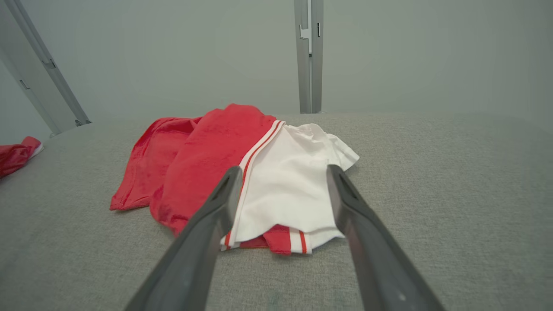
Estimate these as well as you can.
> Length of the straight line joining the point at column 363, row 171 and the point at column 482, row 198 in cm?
12.0 centimeters.
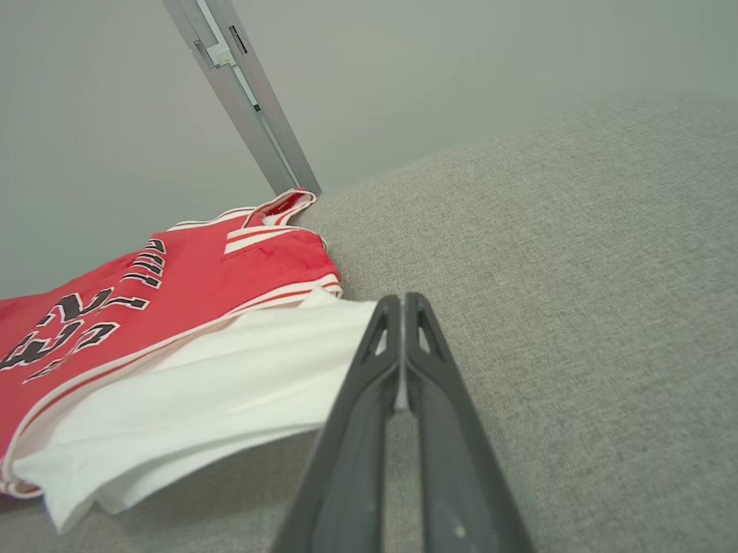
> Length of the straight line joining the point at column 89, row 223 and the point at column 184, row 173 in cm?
19.5 centimeters.
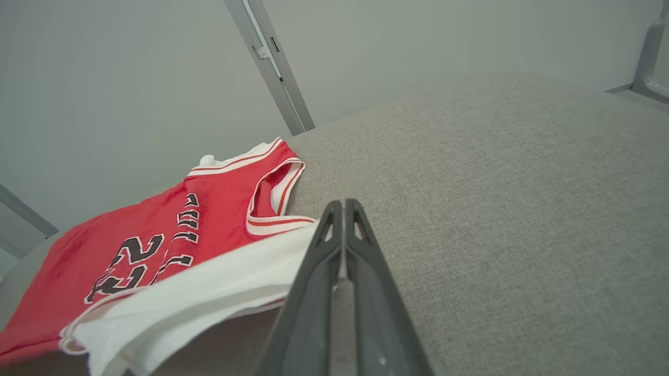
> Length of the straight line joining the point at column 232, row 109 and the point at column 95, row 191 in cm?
57.3 centimeters.
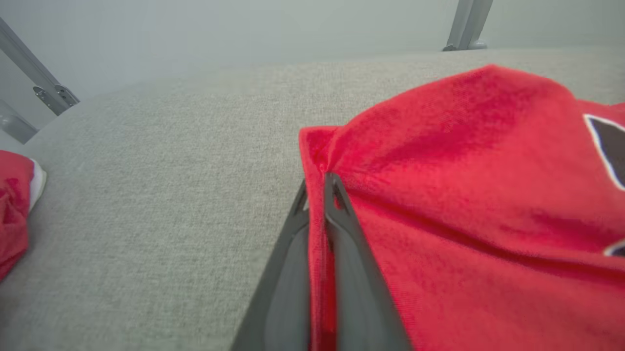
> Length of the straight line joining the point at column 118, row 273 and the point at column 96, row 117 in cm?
19.6 centimeters.
